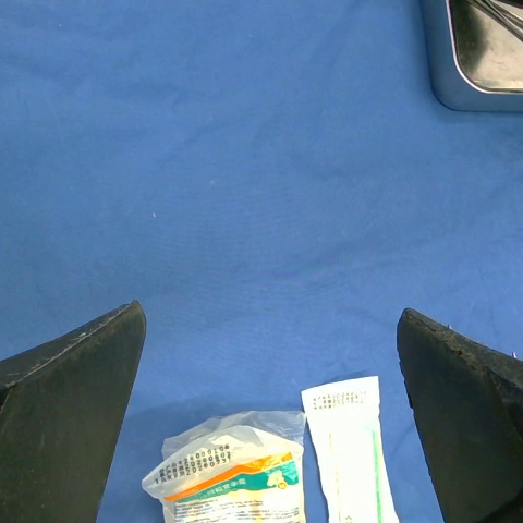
Measured sideways from the fingers, the position of the blue cloth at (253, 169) is 1.5 cm to the left.
Right now, the shiny steel tray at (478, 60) is 36.8 cm from the gripper tips.
In the gripper's forward direction, the gap from the tips to the blue cloth measures 18.7 cm.
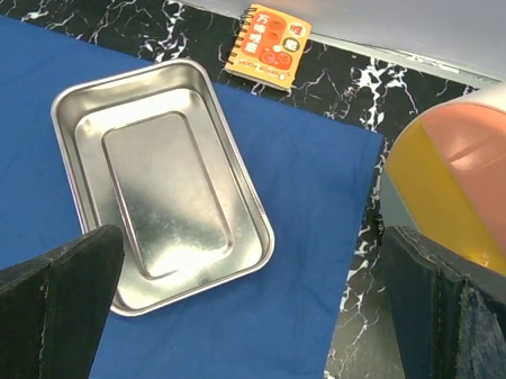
Measured sideways from the fingers, the position of the tray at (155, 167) is 11.4 cm to the left.
Right now, the blue cloth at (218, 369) is 29.2 cm from the gripper tips.
In the gripper's forward direction, the gap from the tips to the tray measures 22.9 cm.
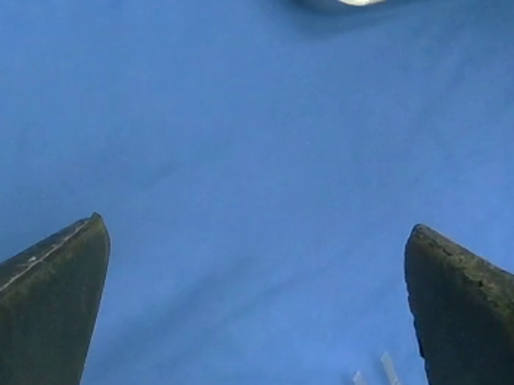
Measured sideways from the fingers, the position of the blue cloth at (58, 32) is 9.7 cm to the left.
In the gripper's forward direction, the gap from the tips to the blue cloth measures 14.6 cm.
